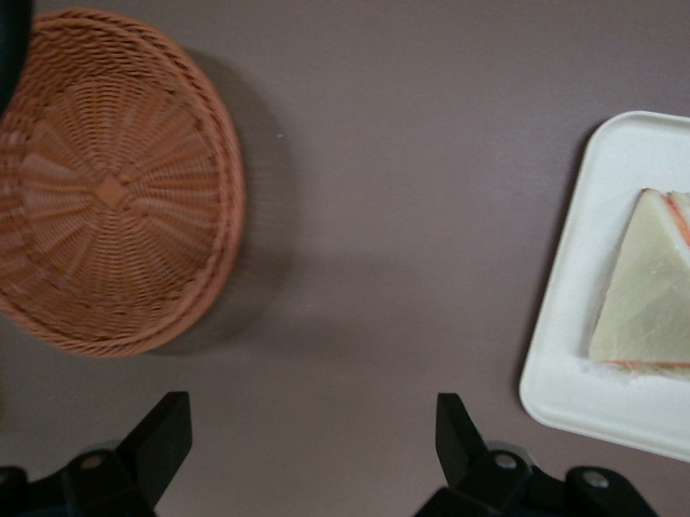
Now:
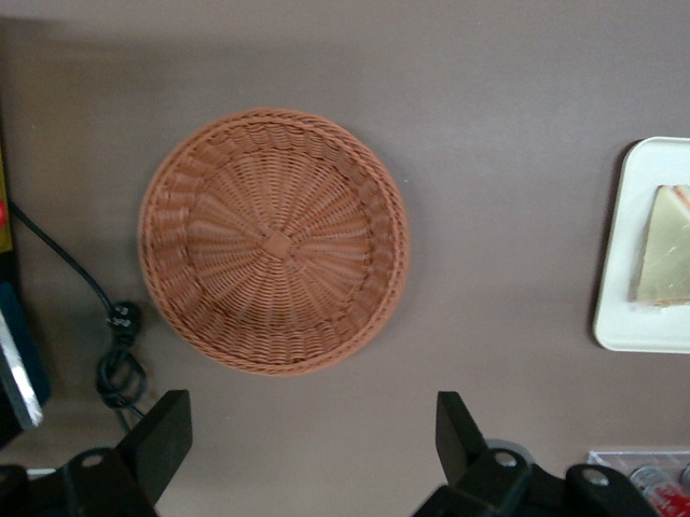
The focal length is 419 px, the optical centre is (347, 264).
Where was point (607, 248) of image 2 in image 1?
[553, 271]
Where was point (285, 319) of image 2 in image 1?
[115, 288]
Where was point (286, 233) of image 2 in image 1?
[121, 178]
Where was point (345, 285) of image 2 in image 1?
[184, 258]
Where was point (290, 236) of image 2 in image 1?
[125, 183]
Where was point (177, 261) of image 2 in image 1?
[3, 196]
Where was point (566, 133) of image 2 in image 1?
[505, 94]
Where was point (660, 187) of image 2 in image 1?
[644, 192]
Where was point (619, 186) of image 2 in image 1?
[577, 181]
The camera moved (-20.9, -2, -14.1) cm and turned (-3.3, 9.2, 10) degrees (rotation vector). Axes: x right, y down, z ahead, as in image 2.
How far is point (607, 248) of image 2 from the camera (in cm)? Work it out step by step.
In image 1: (553, 271)
Lens distortion: small
Without the rotation = (553, 271) rotated by (3.3, -9.2, -10) degrees = (472, 219)
Shift in x = 472 - 607 = -135 px
Pixels from centre = 472 - 347 = 125 px
Depth = (focal length * move right - pixels from centre * move ahead) / shift = (419 * (-20.9) - 125 * (-14.1)) / (-135) = (-8757.1 - (-1762.5)) / (-135) = -6994.6 / (-135) = 51.8 cm
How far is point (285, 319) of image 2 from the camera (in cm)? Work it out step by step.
In image 1: (115, 288)
Lens distortion: small
Without the rotation = (115, 288) rotated by (3.3, -9.2, -10) degrees = (26, 316)
Shift in x = 26 - 285 = -259 px
Pixels from centre = 26 - 347 = -321 px
Depth = (focal length * move right - pixels from centre * move ahead) / shift = (419 * (-20.9) - (-321) * (-14.1)) / (-259) = (-8757.1 - 4526.1) / (-259) = -13283.2 / (-259) = 51.3 cm
